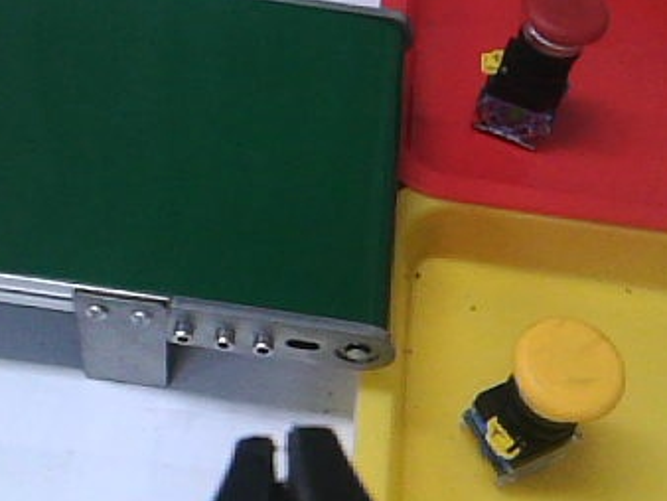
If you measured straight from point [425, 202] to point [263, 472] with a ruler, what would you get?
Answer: The distance is about 0.323 meters.
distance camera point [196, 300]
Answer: Point [196, 300] sits about 0.334 meters away.
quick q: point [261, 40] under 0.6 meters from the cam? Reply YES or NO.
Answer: YES.
